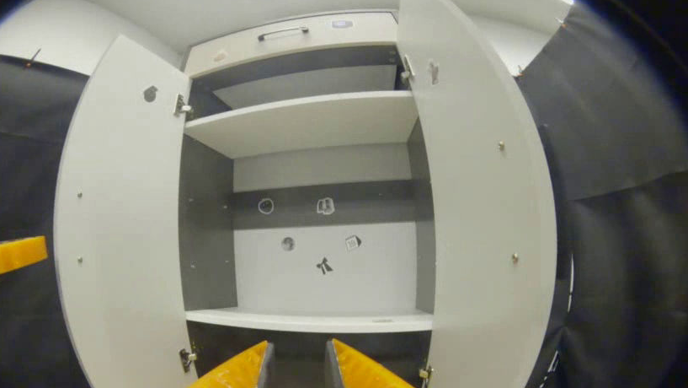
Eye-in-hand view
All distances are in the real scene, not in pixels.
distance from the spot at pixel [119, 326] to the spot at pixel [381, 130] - 681 mm
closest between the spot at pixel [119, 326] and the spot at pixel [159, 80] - the spot at pixel [119, 326]
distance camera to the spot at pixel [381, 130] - 617 mm
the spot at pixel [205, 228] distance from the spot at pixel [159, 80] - 399 mm
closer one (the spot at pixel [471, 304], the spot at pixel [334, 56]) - the spot at pixel [471, 304]
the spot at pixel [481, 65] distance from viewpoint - 194 mm
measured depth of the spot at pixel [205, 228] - 565 mm
